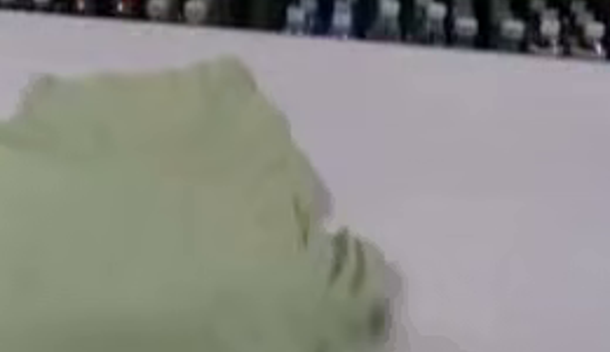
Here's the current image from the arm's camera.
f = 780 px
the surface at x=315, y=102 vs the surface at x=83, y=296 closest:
surface at x=83, y=296
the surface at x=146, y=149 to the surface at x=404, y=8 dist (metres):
1.07
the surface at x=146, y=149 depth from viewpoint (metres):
0.51
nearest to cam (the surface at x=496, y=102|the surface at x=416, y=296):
surface at x=416, y=296
